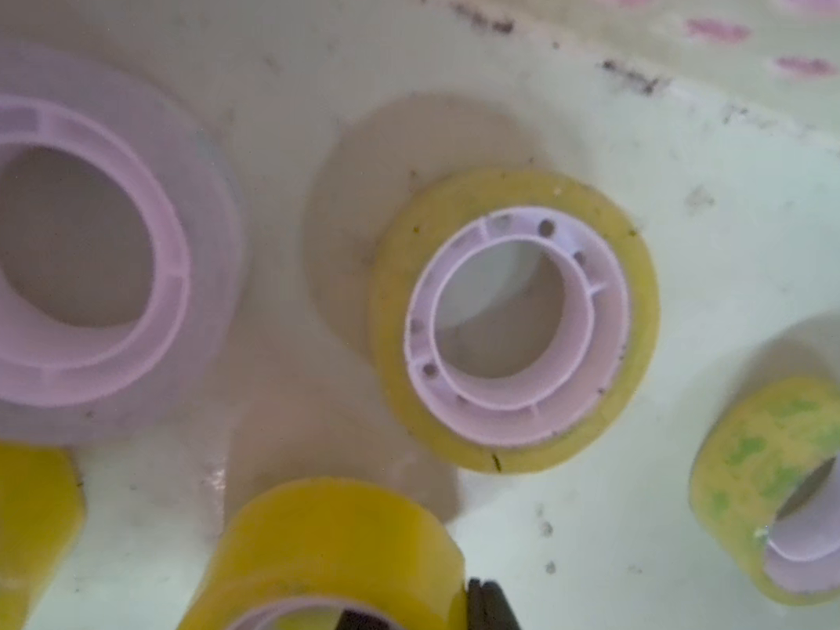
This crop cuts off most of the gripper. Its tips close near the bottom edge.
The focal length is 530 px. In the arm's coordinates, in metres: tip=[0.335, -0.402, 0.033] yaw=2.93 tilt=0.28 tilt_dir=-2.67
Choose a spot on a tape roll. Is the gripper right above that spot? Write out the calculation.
Tape roll: at (323, 582)
Going straight down, the gripper lands at: (437, 609)
Offset right in the picture ≈ -0.018 m
Offset up in the picture ≈ 0.023 m
Picture right, in the arm's axes = (cos(yaw), sin(yaw)) = (cos(2.93), sin(2.93)) = (-0.978, 0.210)
Picture up, in the arm's axes = (-sin(yaw), cos(yaw)) = (-0.210, -0.978)
Move = offset right * picture right + offset up * picture up = -0.018 * (-0.978, 0.210) + 0.023 * (-0.210, -0.978) = (0.013, -0.026) m
Goal = tip + move = (0.335, -0.402) + (0.013, -0.026) = (0.348, -0.428) m
Length of the move = sqrt(0.013^2 + (-0.026)^2) = 0.029 m
Lined up (within 0.02 m)? 0.029 >= 0.02, so no
